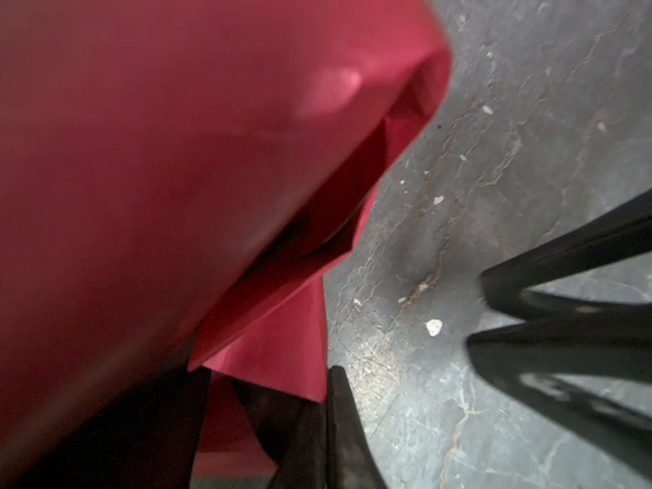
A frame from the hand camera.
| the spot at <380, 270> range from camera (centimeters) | 12.2 |
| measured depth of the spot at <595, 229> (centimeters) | 7.7 |
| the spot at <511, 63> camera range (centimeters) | 15.2 |
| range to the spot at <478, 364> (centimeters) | 8.4 |
